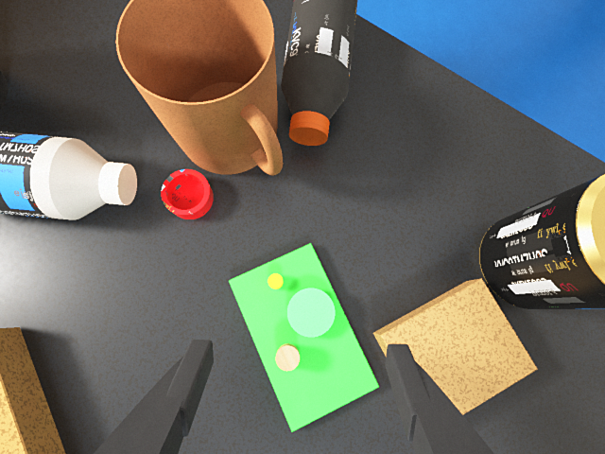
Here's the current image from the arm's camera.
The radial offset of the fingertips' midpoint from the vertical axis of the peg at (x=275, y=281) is 0.04 meters.
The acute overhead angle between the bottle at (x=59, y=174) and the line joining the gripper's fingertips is 4°.
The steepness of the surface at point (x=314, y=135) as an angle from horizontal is 90°.
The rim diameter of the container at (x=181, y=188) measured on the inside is 0.03 meters.
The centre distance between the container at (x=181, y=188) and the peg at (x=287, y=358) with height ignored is 0.14 meters.
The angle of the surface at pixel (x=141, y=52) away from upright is 0°.
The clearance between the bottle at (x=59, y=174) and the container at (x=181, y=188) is 0.02 meters.
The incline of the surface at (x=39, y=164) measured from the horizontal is 1°.
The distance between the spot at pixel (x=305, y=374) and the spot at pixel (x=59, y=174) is 0.21 meters.
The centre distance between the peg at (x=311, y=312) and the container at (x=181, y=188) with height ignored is 0.13 meters.
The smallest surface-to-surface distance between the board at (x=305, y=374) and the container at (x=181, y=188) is 0.06 meters.
